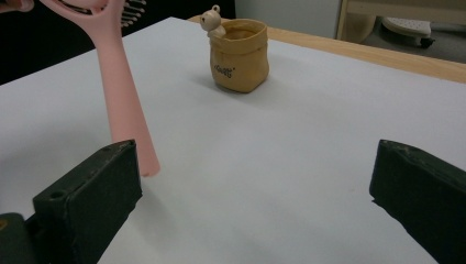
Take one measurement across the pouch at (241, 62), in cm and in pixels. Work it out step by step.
Physical size ≈ 10.4 cm
Edge pixels: (231, 20), (249, 91)
Size in pixels = √((249 − 231)² + (91 − 20)²) = 73 px
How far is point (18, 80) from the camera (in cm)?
47.0
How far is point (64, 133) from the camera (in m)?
0.32
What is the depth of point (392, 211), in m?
0.08
